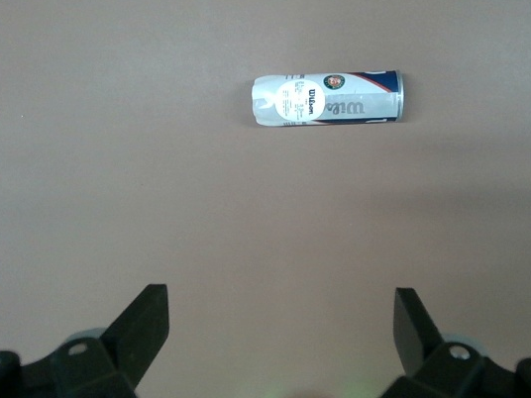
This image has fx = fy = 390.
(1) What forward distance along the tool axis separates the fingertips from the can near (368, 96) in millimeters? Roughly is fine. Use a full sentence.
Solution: The gripper's remaining advance to be level with the can near (368, 96) is 379 mm.
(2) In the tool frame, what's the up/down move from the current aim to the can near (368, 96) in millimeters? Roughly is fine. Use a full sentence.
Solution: In the wrist view, the vertical jog that puts the tool tip in line with the can near (368, 96) is 124 mm up.
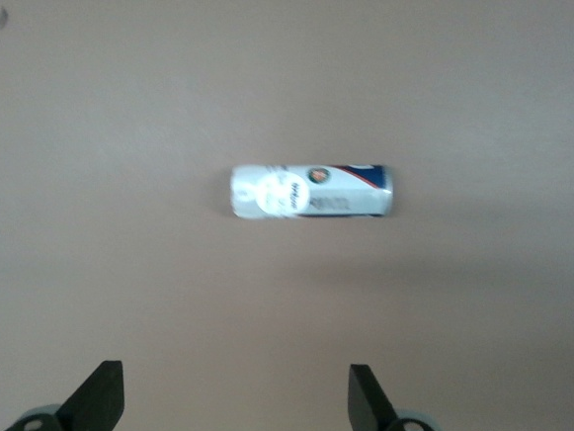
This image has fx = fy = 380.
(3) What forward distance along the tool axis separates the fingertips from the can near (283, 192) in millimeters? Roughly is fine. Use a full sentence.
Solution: The gripper's remaining advance to be level with the can near (283, 192) is 359 mm.
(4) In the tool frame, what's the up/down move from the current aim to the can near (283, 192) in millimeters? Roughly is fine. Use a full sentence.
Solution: In the wrist view, the vertical jog that puts the tool tip in line with the can near (283, 192) is 97 mm up.
